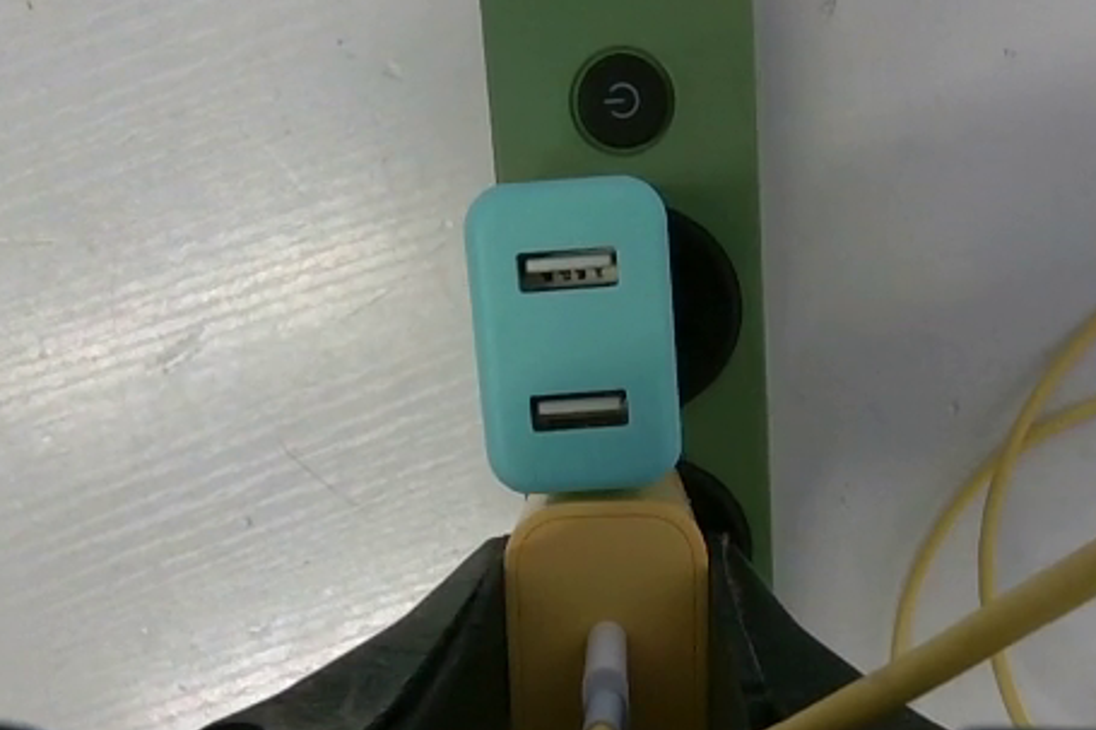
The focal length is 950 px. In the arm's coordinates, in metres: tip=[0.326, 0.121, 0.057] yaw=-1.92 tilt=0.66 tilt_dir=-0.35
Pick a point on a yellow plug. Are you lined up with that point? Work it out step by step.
Yellow plug: pixel (591, 560)
Where the gripper would land if lowered vertically: (611, 565)
Gap right in the image ≈ -0.001 m
Gap up in the image ≈ 0.009 m
Image right, in the arm's axes = (cos(yaw), sin(yaw)) = (cos(-1.92), sin(-1.92)) = (-0.342, -0.940)
Image up, in the arm's axes = (-sin(yaw), cos(yaw)) = (0.940, -0.342)
Move = gap right × image right + gap up × image up = -0.001 × (-0.342, -0.940) + 0.009 × (0.940, -0.342) = (0.009, -0.002) m
Target = tip + move = (0.326, 0.121) + (0.009, -0.002) = (0.335, 0.119) m
Length of the move = √(0.009² + (-0.002)²) = 0.009 m
Lined up (within 0.02 m)? 0.009 < 0.02, so yes
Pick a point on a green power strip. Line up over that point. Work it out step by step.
Green power strip: pixel (617, 13)
Where the gripper would land if lowered vertically: (611, 565)
Gap right in the image ≈ 0.000 m
Gap up in the image ≈ 0.086 m
Image right, in the arm's axes = (cos(yaw), sin(yaw)) = (cos(-1.92), sin(-1.92)) = (-0.342, -0.940)
Image up, in the arm's axes = (-sin(yaw), cos(yaw)) = (0.940, -0.342)
Move = gap right × image right + gap up × image up = 0.000 × (-0.342, -0.940) + 0.086 × (0.940, -0.342) = (0.081, -0.029) m
Target = tip + move = (0.326, 0.121) + (0.081, -0.029) = (0.407, 0.092) m
Length of the move = √(0.081² + (-0.029)²) = 0.086 m
Lined up already (within 0.02 m)? 0.086 ≥ 0.02, so no
